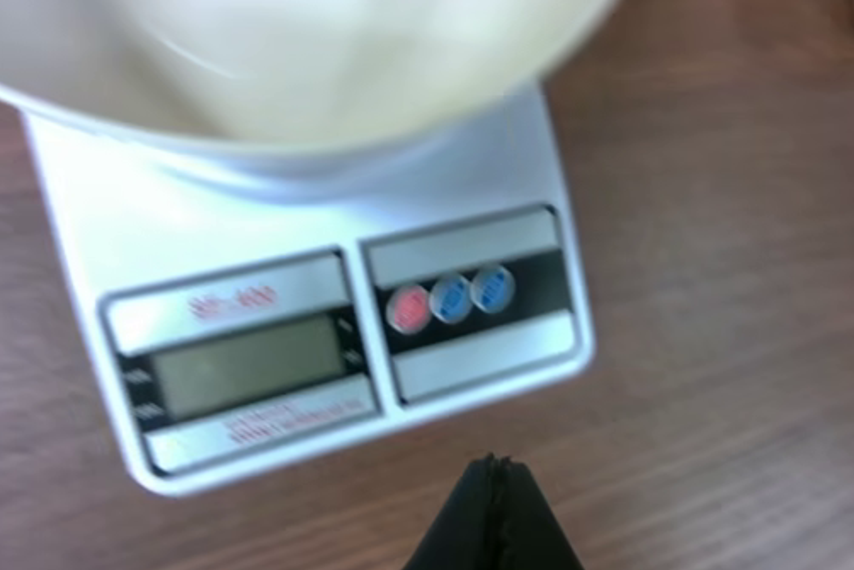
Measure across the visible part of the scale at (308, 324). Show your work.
Actual size ≈ 15.1 cm
Edges: (78, 313), (565, 189)
Size in the image = √((565 − 78)² + (313 − 189)²) = 503 px
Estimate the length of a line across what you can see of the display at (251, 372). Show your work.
Actual size ≈ 1.9 cm
Edges: (241, 334), (257, 396)
Size in the image = √((257 − 241)² + (396 − 334)²) = 64 px
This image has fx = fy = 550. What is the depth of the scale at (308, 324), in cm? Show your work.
Depth = focal length × actual size ÷ size in the image = 550 × 15.1 ÷ 503 = 16.5 cm
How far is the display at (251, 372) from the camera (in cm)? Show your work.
Depth = focal length × actual size ÷ size in the image = 550 × 1.9 ÷ 64 = 16.3 cm
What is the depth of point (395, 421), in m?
0.180
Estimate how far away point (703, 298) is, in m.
0.233
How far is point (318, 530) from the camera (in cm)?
18.5
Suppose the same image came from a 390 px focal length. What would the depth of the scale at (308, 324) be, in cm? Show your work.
Depth = focal length × actual size ÷ size in the image = 390 × 15.1 ÷ 503 = 11.7 cm
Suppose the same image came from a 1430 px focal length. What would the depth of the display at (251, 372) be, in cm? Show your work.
Depth = focal length × actual size ÷ size in the image = 1430 × 1.9 ÷ 64 = 42.5 cm
